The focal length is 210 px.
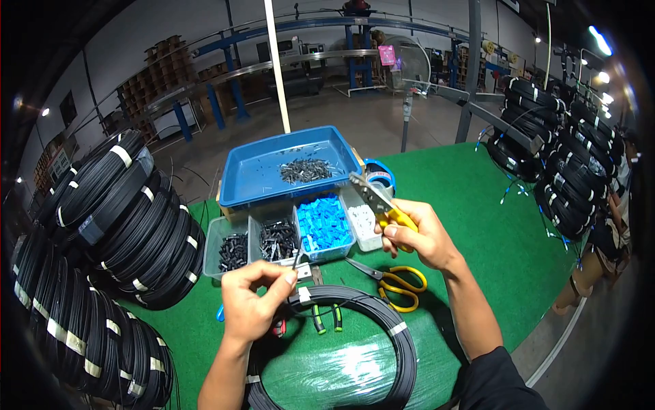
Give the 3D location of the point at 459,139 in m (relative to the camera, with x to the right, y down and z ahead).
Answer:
(0.614, -0.310, 0.783)

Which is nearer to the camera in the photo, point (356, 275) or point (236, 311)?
point (236, 311)

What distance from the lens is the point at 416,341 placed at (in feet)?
1.027

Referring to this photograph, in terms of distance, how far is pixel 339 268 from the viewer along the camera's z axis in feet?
1.509

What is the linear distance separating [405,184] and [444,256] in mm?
442

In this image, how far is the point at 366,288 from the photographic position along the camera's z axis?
41.5 centimetres

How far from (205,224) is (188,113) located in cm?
398.1

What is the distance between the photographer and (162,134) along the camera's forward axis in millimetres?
3310

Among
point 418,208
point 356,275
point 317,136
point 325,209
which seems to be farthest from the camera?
point 317,136

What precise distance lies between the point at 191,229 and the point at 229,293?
0.355 meters

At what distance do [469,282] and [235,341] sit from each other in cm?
30.7

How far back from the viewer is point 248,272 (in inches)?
8.46

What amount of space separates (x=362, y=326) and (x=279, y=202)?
349mm

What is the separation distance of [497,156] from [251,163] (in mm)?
952

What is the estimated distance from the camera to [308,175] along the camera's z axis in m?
0.542

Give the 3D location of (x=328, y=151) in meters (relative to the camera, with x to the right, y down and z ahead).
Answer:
(0.009, -0.167, 0.624)

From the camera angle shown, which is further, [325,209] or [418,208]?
[325,209]

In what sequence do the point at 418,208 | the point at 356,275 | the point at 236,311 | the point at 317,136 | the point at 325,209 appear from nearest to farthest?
the point at 236,311, the point at 418,208, the point at 356,275, the point at 325,209, the point at 317,136

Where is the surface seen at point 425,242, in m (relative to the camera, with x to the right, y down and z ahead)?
(0.111, 0.040, 0.214)

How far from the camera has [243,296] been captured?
20.3 cm

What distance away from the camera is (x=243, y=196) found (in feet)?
1.705

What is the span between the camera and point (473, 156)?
26.99 inches
